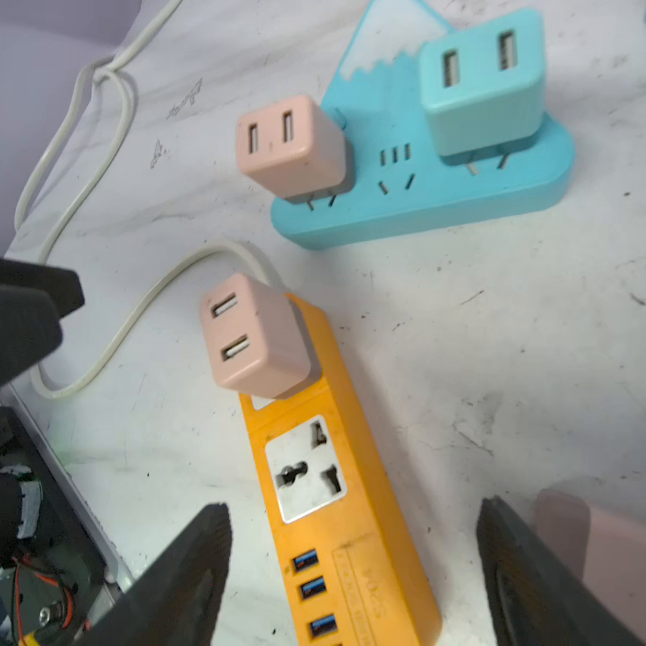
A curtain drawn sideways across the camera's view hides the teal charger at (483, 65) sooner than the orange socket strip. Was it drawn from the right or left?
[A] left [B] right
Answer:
B
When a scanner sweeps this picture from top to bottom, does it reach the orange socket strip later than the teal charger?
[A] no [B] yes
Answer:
B
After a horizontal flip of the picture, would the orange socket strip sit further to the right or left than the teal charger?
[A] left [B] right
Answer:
B
